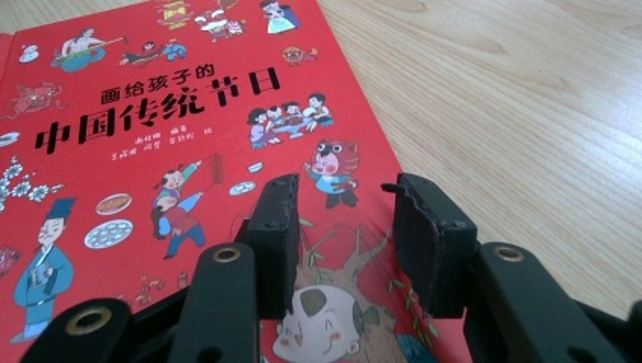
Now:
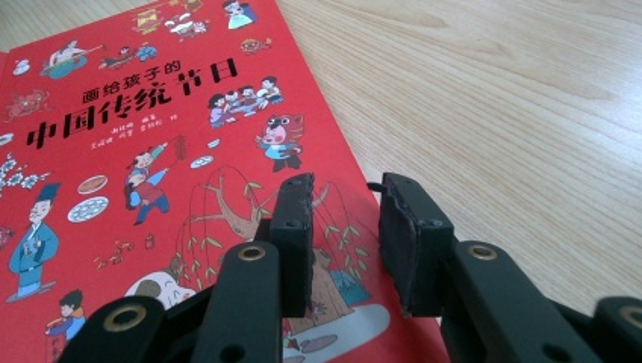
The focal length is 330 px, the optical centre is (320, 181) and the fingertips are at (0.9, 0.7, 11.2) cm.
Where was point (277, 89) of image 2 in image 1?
[327, 110]
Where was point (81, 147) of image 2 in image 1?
[99, 157]
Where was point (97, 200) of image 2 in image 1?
[119, 224]
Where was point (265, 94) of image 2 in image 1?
[313, 114]
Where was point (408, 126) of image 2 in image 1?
[467, 163]
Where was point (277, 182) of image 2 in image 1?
[331, 221]
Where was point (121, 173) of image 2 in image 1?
[148, 193]
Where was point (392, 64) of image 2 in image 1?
[448, 90]
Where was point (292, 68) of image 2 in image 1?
[343, 87]
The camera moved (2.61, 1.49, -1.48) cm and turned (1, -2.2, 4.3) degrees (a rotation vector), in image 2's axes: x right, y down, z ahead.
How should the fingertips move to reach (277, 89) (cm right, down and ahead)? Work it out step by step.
In image 1: (327, 110)
Lens distortion: small
Corrected for the turn = (327, 110) rotated by (-1, 2.2, -4.3) degrees = (335, 115)
Parallax in x = 335 − 277 = 58 px
Pixels from centre = 335 − 320 = 15 px
Depth = (focal length × move right − pixels from centre × move ahead) ÷ parallax = (330 × 2.61 − 15 × (-1.48)) ÷ 58 = (861.3 − (-22.2)) ÷ 58 = 883.5 ÷ 58 = 15.2 cm
Right of the camera = (x − centre x) × depth ÷ focal length = (277 − 320) × 15.2 ÷ 330 = -2.0 cm
Down from the camera = (y − centre y) × depth ÷ focal length = (89 − 181) × 15.2 ÷ 330 = -4.2 cm
From the fingertips = (right, down, depth) − fingertips = (-2.0, -4.2, 15.2) − (0.9, 0.7, 11.2) = (-2.9, -4.9, 4.0) cm
Between the fingers? no
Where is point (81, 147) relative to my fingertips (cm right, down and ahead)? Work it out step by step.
In image 1: (99, 157)
Lens distortion: small
Corrected for the turn = (99, 157) rotated by (-1, 2.2, -4.3) degrees = (116, 179)
Parallax in x = 116 − 81 = 35 px
Pixels from centre = 116 − 320 = -204 px
Depth = (focal length × move right − pixels from centre × move ahead) ÷ parallax = (330 × 2.61 − (-204) × (-1.48)) ÷ 35 = (861.3 − 301.92) ÷ 35 = 559.38 ÷ 35 = 16.0 cm
Right of the camera = (x − centre x) × depth ÷ focal length = (81 − 320) × 16.0 ÷ 330 = -11.6 cm
Down from the camera = (y − centre y) × depth ÷ focal length = (147 − 181) × 16.0 ÷ 330 = -1.6 cm
From the fingertips = (right, down, depth) − fingertips = (-11.6, -1.6, 16.0) − (0.9, 0.7, 11.2) = (-12.5, -2.3, 4.8) cm
Between the fingers? no
